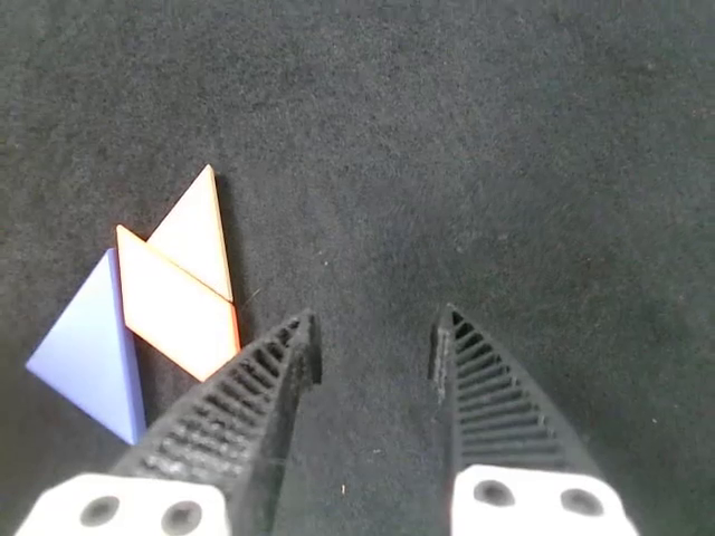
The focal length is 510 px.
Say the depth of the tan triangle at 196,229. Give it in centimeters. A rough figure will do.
Its depth is about 17 centimeters.

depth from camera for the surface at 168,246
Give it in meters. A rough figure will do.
Its depth is about 0.17 meters.

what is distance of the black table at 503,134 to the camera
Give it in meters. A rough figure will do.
Looks like 0.18 meters.

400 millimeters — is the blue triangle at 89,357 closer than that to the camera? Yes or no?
Yes.

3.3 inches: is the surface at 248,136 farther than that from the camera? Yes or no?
Yes.

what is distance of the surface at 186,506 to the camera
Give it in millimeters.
That's 75 millimeters.

